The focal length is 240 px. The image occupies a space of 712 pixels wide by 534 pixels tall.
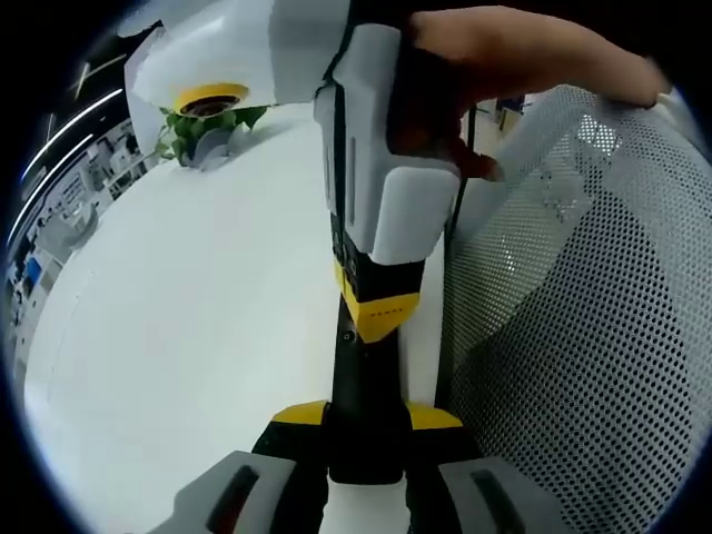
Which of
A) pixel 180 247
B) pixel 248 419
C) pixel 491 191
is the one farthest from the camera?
pixel 180 247

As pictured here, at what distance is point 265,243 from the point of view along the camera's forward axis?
0.217 m

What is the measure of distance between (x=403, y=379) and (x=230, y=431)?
0.386 feet

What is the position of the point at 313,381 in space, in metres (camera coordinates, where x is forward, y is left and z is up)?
(0.136, 0.035, -0.060)

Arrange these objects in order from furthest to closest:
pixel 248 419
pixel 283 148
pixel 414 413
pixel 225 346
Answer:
pixel 283 148 > pixel 225 346 > pixel 248 419 > pixel 414 413

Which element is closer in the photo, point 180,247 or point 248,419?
point 248,419

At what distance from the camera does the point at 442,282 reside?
183mm

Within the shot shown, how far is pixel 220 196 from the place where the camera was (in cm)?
29.4

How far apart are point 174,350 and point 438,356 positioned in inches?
8.21

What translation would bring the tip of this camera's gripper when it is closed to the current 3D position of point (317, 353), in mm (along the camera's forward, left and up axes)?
(24, 31, 6)

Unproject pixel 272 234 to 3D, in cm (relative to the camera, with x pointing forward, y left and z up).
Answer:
(22.6, 10.0, 5.3)

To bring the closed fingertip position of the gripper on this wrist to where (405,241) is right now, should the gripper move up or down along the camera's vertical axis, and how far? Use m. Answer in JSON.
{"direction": "up", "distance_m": 0.062}

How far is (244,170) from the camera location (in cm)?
35.0

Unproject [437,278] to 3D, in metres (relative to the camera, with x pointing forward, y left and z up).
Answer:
(0.185, -0.056, 0.006)

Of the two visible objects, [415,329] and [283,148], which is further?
[283,148]

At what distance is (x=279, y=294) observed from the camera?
0.178 meters

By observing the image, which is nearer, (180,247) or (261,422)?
(261,422)

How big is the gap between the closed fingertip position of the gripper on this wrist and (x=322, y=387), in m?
0.030

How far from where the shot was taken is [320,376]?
0.453 ft

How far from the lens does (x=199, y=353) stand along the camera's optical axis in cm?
14.2

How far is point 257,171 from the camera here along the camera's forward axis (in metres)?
0.339

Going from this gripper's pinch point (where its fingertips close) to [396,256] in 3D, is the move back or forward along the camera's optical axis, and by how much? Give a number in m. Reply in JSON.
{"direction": "back", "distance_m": 0.061}

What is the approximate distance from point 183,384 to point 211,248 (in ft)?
0.495

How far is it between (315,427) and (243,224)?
24.2 cm

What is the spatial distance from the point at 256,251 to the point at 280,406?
5.81 inches

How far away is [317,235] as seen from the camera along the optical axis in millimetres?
222

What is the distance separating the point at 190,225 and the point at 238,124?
39.7cm
